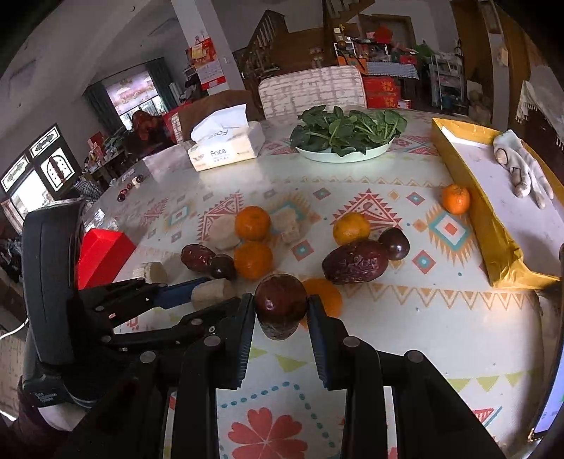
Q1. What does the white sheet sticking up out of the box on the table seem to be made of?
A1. Tissue paper

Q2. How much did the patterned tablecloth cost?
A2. Can't tell from the photo

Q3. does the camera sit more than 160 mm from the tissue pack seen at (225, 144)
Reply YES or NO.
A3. YES.

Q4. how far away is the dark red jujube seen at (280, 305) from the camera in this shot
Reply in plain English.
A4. I'd estimate 103 mm.

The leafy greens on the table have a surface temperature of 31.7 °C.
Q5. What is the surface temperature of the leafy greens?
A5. 31.7 °C

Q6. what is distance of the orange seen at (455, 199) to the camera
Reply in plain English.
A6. 158 mm or so.

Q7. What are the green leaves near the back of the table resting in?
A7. The green leaves are in a shallow, pale dish.

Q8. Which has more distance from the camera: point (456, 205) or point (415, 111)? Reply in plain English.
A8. The more distant is point (415, 111).

